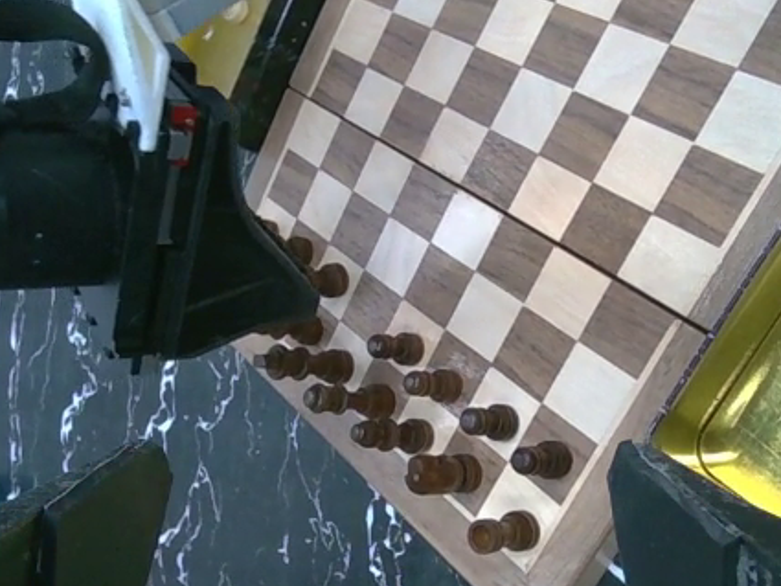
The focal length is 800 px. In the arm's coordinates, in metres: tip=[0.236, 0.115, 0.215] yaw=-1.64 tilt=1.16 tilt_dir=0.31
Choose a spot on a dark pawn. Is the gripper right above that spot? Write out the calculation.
Dark pawn: pixel (486, 421)
Spot straight below the gripper: (736, 467)
Offset right in the image ≈ -0.085 m
Offset up in the image ≈ 0.019 m
Image right, in the arm's axes = (cos(yaw), sin(yaw)) = (cos(-1.64), sin(-1.64)) = (-0.069, -0.998)
Image up, in the arm's axes = (-sin(yaw), cos(yaw)) = (0.998, -0.069)
Move = offset right × image right + offset up × image up = -0.085 × (-0.069, -0.998) + 0.019 × (0.998, -0.069) = (0.025, 0.084) m
Goal = tip + move = (0.236, 0.115) + (0.025, 0.084) = (0.261, 0.199) m
Length of the move = √(0.025² + 0.084²) = 0.088 m
Lined up (within 0.02 m)? 0.088 ≥ 0.02, so no
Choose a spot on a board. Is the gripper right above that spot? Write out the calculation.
Board: pixel (577, 89)
Spot straight below the gripper: (736, 467)
Offset right in the image ≈ -0.047 m
Offset up in the image ≈ 0.156 m
Image right, in the arm's axes = (cos(yaw), sin(yaw)) = (cos(-1.64), sin(-1.64)) = (-0.069, -0.998)
Image up, in the arm's axes = (-sin(yaw), cos(yaw)) = (0.998, -0.069)
Move = offset right × image right + offset up × image up = -0.047 × (-0.069, -0.998) + 0.156 × (0.998, -0.069) = (0.159, 0.036) m
Goal = tip + move = (0.236, 0.115) + (0.159, 0.036) = (0.395, 0.151) m
Length of the move = √(0.159² + 0.036²) = 0.163 m
Lined up (within 0.02 m)? 0.163 ≥ 0.02, so no
